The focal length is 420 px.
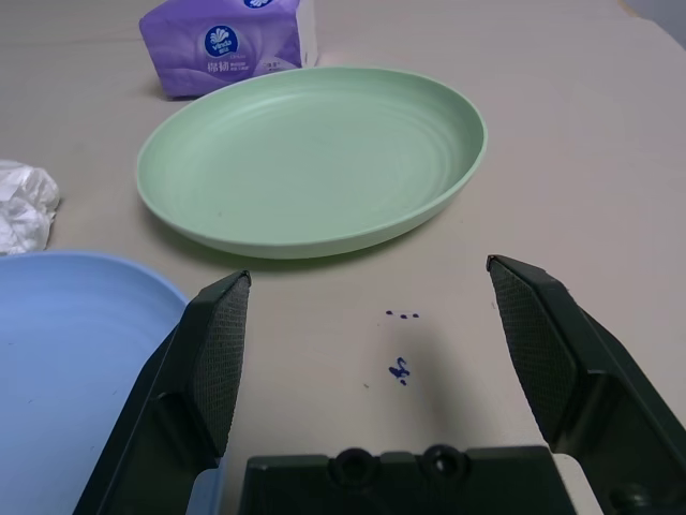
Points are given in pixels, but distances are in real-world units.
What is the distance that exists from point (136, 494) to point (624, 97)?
0.387 metres

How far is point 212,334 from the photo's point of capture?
96 mm

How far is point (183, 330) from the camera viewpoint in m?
0.095

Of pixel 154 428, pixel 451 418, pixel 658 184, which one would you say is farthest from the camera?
pixel 658 184

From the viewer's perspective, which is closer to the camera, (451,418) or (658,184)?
(451,418)

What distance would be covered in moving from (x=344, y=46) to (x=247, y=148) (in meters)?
0.197

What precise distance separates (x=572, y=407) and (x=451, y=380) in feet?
0.319

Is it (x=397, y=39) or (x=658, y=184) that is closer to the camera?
(x=658, y=184)

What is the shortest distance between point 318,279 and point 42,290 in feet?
0.450

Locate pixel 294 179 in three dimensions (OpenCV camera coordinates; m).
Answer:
(-0.026, -0.047, 0.254)

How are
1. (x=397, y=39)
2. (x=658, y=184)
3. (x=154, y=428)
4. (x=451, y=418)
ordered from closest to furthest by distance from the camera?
(x=154, y=428) → (x=451, y=418) → (x=658, y=184) → (x=397, y=39)

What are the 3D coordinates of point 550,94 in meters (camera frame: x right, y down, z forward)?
(0.164, -0.125, 0.323)

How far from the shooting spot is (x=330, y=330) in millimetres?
196

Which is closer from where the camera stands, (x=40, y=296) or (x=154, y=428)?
(x=154, y=428)

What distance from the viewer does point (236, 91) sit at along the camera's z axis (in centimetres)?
29.2

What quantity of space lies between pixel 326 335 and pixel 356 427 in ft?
0.146

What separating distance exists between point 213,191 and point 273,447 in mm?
150

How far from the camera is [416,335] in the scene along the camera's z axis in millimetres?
191

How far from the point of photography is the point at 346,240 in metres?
0.194

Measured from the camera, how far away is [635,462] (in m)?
0.070

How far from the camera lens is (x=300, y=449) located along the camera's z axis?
160 mm

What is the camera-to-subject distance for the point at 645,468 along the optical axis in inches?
2.64

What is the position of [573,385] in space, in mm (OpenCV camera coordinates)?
(45, 24, 79)
